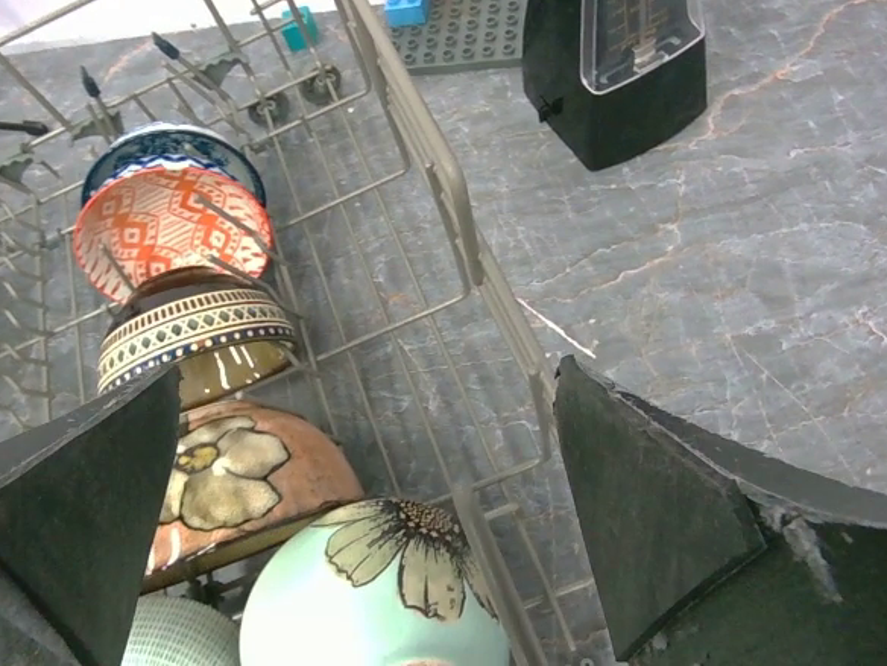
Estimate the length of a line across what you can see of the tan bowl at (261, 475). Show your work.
Real span: about 7.0 cm
Opposite edges: (195, 410), (258, 552)
Span in pixels = sqrt((258 - 195)^2 + (552 - 410)^2) = 155 px
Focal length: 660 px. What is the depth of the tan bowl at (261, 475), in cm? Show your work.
Depth = focal length * real span / span in pixels = 660 * 7.0 / 155 = 29.8 cm
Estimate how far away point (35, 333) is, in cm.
53.0
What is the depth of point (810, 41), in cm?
44.8
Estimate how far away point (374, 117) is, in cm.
53.2
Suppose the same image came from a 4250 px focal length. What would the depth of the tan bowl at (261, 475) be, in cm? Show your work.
Depth = focal length * real span / span in pixels = 4250 * 7.0 / 155 = 191.9 cm
